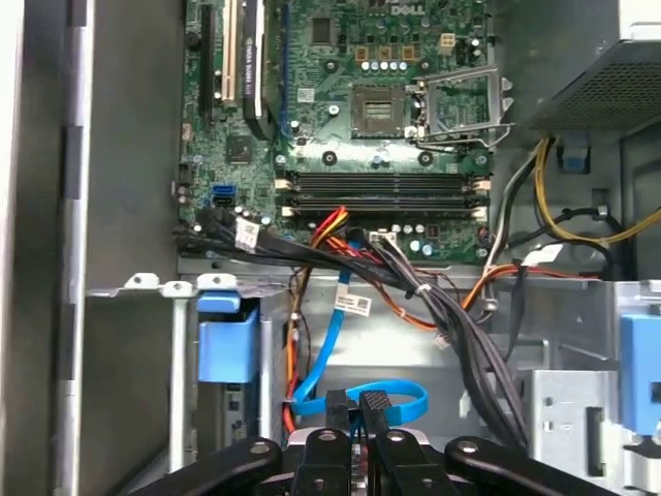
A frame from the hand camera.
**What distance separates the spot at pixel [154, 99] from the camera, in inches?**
10.8 in from the camera.

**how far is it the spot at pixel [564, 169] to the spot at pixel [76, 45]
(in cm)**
Approximately 33.4 cm.

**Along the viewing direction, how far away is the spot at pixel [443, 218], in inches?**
Roughly 12.5 in from the viewpoint.

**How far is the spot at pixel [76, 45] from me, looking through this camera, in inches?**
Maybe 6.9 in.

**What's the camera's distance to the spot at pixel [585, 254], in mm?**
About 303 mm from the camera.

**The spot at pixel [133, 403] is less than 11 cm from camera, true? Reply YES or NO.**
NO

